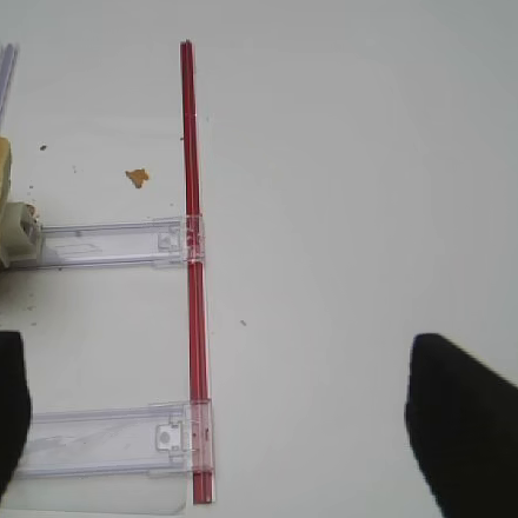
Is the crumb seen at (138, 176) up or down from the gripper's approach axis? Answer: down
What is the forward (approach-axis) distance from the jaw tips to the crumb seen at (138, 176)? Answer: ~0.326 m
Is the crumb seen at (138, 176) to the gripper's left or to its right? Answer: left
